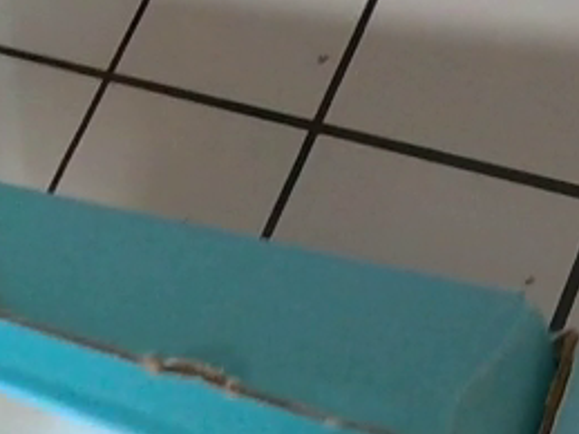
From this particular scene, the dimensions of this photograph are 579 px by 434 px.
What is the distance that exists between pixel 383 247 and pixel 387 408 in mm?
170

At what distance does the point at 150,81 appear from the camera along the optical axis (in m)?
0.338

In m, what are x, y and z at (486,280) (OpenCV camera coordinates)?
(0.055, 0.018, 0.242)

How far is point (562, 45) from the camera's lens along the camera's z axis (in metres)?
0.257

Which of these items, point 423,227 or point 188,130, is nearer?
point 423,227

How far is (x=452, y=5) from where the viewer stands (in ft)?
0.926

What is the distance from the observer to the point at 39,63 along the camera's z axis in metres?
0.374

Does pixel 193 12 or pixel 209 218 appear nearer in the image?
pixel 209 218

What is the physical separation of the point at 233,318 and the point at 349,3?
0.684 feet

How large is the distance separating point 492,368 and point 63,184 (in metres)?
0.267

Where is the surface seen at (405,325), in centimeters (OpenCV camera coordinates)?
(1.4, 1.3, 10.7)

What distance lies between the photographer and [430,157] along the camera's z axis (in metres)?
0.266

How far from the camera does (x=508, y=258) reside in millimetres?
241

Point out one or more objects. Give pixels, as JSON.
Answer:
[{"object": "box", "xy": [177, 323]}]

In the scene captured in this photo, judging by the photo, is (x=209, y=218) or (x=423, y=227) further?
(x=209, y=218)

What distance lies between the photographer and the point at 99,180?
1.090ft

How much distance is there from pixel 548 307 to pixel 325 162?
0.089 metres

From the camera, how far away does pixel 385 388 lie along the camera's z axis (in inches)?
3.81
